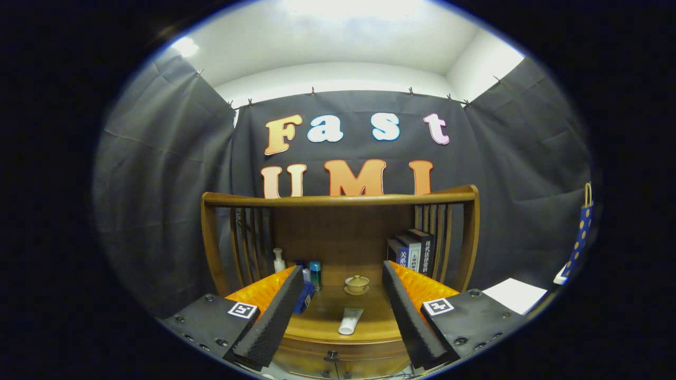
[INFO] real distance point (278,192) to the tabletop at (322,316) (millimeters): 888
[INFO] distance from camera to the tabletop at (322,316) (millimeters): 413
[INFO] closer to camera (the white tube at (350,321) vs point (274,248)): white tube at (350,321)
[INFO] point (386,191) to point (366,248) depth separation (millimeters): 328
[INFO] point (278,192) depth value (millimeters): 1083
